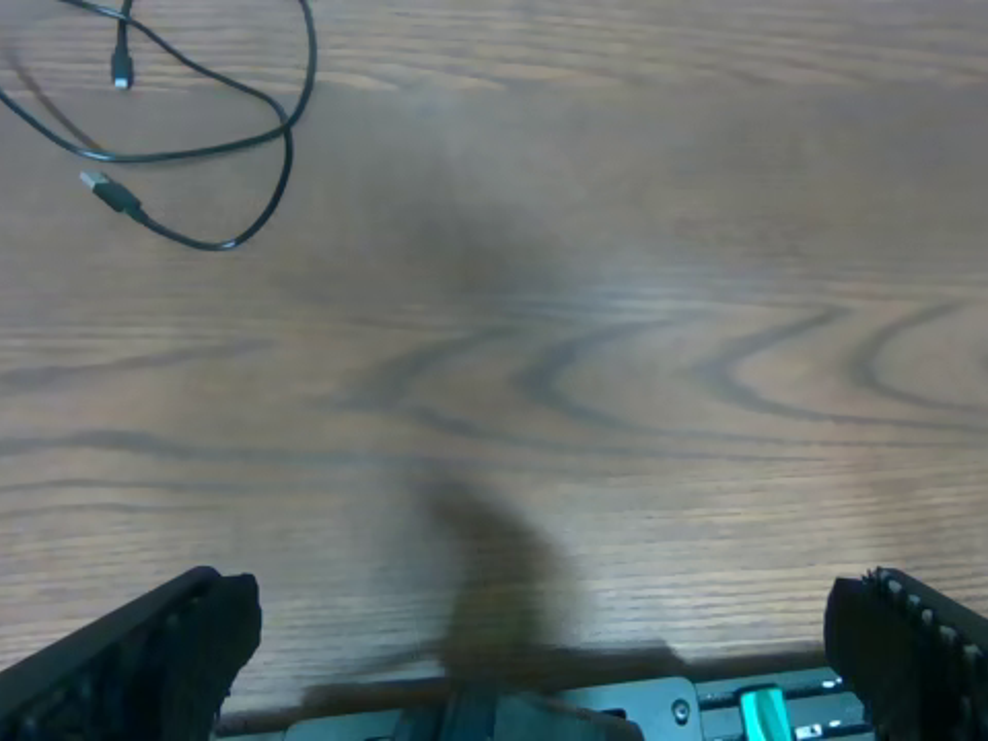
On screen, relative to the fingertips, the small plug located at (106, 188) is higher.
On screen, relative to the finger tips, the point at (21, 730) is lower.
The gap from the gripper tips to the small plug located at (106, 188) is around 44.6 cm.
